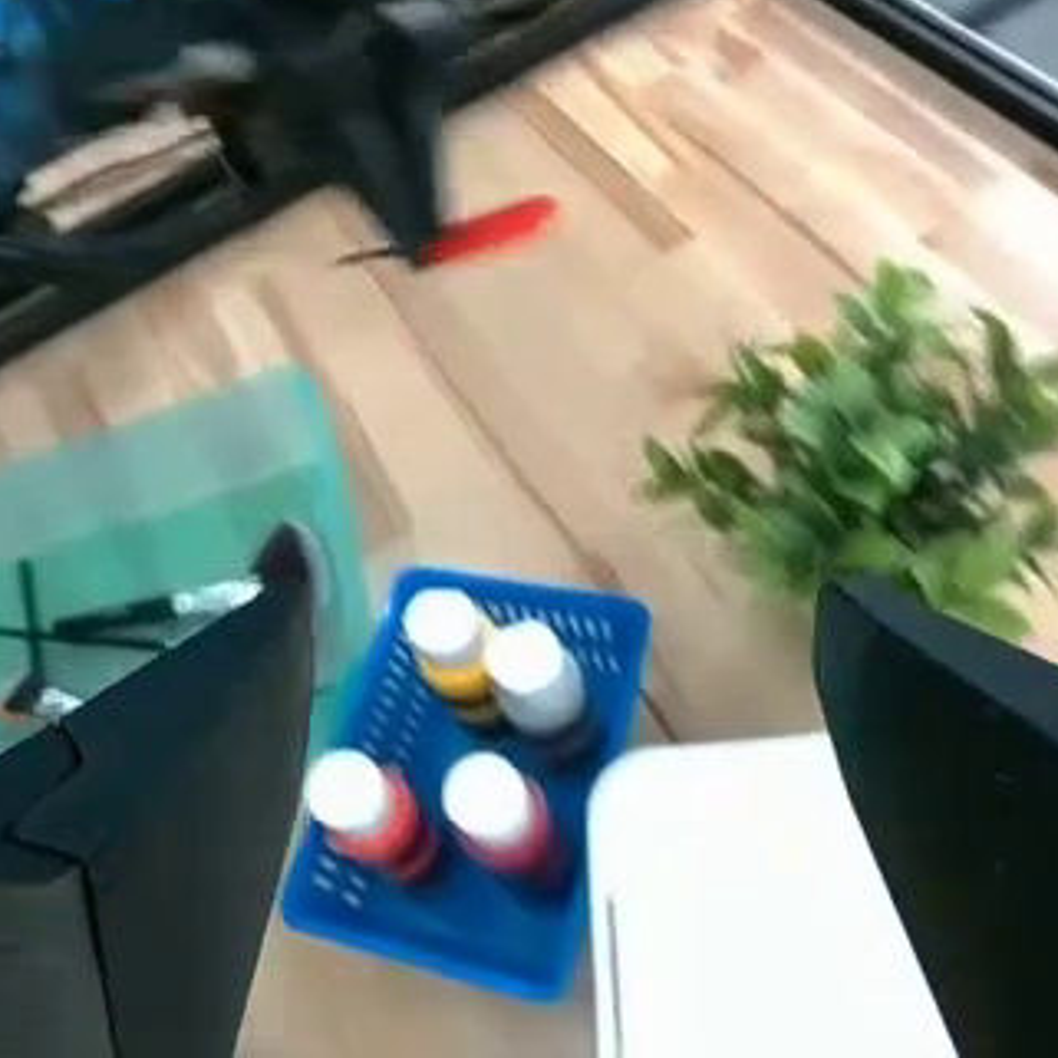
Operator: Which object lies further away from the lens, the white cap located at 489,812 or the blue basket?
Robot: The blue basket
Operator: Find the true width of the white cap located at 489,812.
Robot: 3.0 cm
